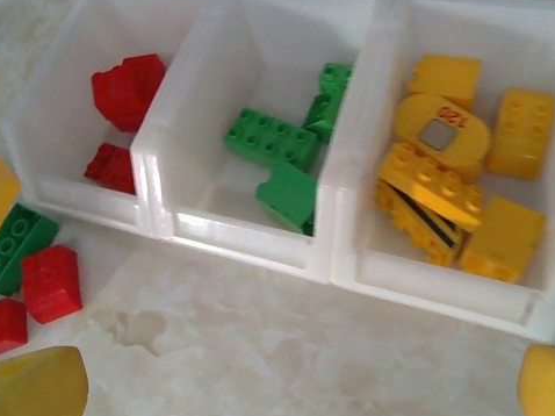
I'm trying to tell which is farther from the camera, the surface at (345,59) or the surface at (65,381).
the surface at (345,59)
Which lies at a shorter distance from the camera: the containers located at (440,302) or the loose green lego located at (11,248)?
the containers
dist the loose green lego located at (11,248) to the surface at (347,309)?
25.9 cm
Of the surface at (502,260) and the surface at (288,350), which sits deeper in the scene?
the surface at (288,350)
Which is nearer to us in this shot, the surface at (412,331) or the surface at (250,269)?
the surface at (412,331)
